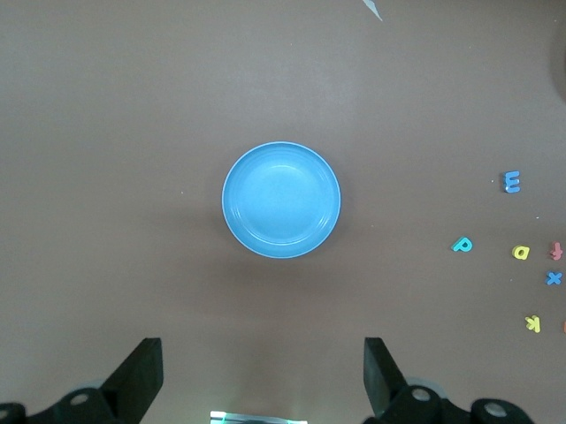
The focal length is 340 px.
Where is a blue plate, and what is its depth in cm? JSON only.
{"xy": [281, 190], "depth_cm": 58.3}
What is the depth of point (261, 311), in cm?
63.6
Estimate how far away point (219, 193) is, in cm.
59.1
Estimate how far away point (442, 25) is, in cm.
53.9
